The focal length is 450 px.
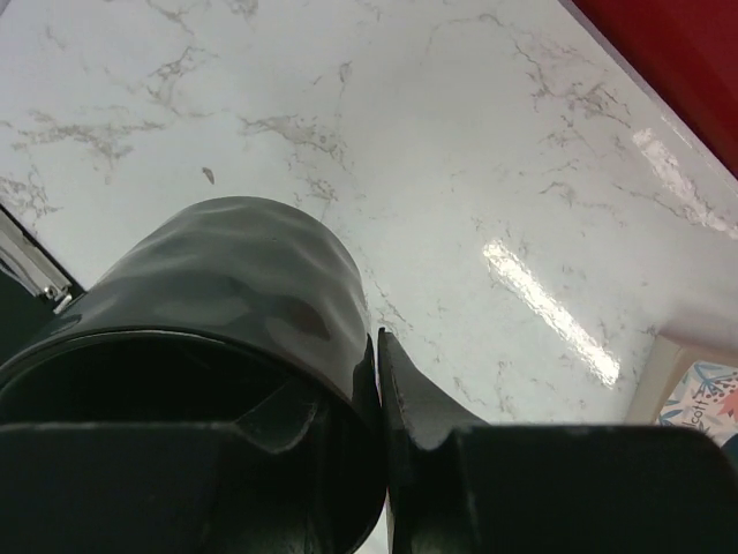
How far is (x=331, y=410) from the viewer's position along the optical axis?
0.091 metres

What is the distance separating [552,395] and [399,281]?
0.127 meters

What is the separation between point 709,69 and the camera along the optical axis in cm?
24.9

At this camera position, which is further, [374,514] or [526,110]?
[526,110]

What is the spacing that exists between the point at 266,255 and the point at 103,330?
4.0 centimetres

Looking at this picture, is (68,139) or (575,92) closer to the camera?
(575,92)

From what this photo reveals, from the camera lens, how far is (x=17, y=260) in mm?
331

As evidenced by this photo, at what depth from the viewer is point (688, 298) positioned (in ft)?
0.902

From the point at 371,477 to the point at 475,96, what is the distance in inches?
9.37

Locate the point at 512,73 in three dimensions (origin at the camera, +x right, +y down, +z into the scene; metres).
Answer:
(0.087, -0.122, 0.267)

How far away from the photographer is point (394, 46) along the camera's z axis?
27.3 cm

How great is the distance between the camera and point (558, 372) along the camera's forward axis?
0.294 m

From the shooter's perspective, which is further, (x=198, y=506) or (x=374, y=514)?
(x=374, y=514)

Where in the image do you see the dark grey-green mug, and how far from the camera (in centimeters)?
[219,289], 9.1 centimeters

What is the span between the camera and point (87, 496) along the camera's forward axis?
0.031 m

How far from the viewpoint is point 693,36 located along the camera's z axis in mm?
248

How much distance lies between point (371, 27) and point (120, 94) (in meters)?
0.174

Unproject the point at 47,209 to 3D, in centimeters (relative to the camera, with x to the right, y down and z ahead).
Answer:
(-23.2, -5.0, 32.4)
